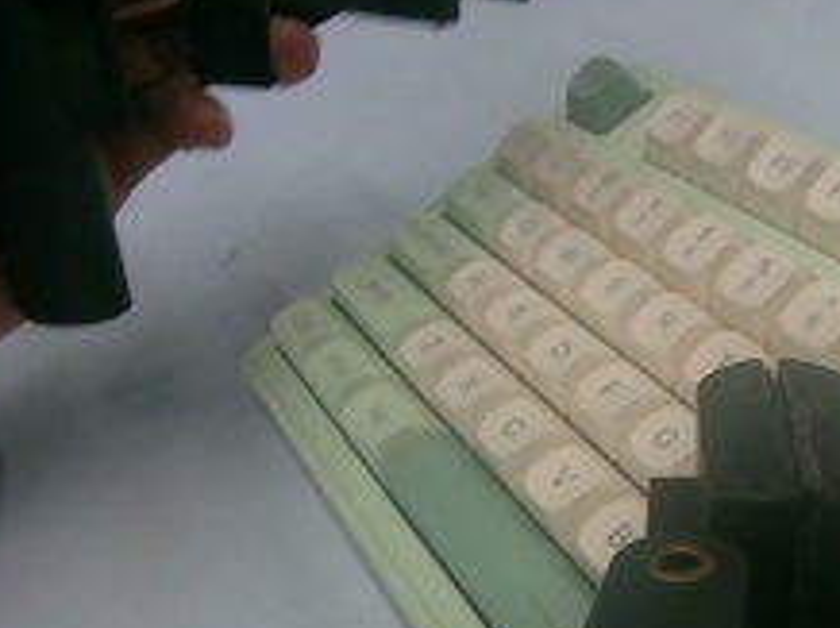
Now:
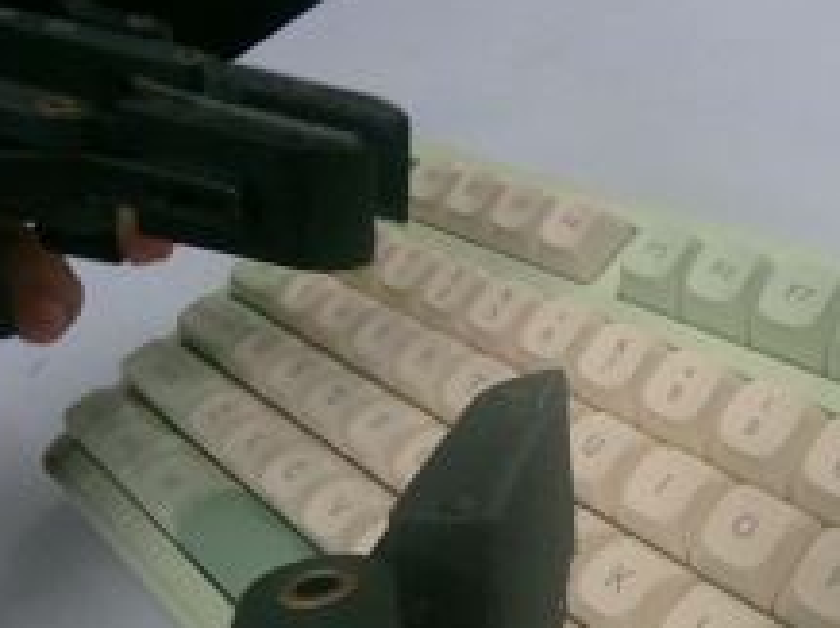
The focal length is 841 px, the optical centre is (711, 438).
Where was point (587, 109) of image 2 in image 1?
[822, 57]
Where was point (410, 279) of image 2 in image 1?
[649, 229]
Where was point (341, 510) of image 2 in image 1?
[566, 481]
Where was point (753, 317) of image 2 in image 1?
out of view
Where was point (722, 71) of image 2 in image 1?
out of view
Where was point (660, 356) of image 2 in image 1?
out of view
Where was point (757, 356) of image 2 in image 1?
out of view
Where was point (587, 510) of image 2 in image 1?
out of view
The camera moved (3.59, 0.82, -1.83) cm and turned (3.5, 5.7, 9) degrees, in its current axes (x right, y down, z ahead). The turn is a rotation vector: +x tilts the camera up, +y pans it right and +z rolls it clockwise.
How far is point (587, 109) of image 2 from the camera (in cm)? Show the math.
Same point in image 1: (822, 57)
Lens distortion: small
Without the rotation = (822, 57) rotated by (-3.5, -5.7, -9) degrees = (681, 113)
Shift in x = 681 − 587 = 94 px
Pixels from centre = 681 − 711 = -30 px
Depth = (focal length × move right − pixels from centre × move ahead) ÷ shift = (841 × 3.59 − (-30) × (-1.83)) ÷ 94 = (3019.19 − 54.9) ÷ 94 = 2964.29 ÷ 94 = 31.5 cm
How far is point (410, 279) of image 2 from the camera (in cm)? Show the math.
Same point in image 1: (649, 229)
Lens distortion: small
Without the rotation = (649, 229) rotated by (-3.5, -5.7, -9) degrees = (537, 299)
Shift in x = 537 − 410 = 127 px
Pixels from centre = 537 − 711 = -174 px
Depth = (focal length × move right − pixels from centre × move ahead) ÷ shift = (841 × 3.59 − (-174) × (-1.83)) ÷ 127 = (3019.19 − 318.42) ÷ 127 = 2700.77 ÷ 127 = 21.3 cm
